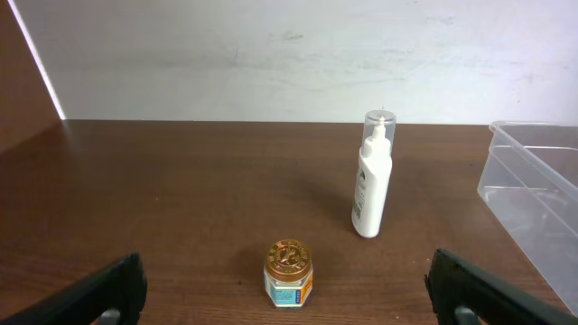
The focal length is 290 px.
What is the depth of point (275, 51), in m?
0.568
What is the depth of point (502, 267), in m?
0.305
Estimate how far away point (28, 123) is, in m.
0.594
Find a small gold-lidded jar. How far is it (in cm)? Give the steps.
Pixel: (287, 271)
Edge pixels: (288, 239), (288, 306)
Span in the image = 306 − 239 = 67 px
True span ≈ 5.9 cm
Distance = focal length × true span / span in the image = 290 × 5.9 / 67 = 25.5 cm
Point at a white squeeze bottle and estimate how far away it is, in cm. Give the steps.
Pixel: (374, 171)
Edge pixels: (356, 175), (389, 179)
Span in the image = √((389 − 356)² + (179 − 175)²) = 33 px
True span ≈ 3.3 cm
Distance = focal length × true span / span in the image = 290 × 3.3 / 33 = 29.0 cm
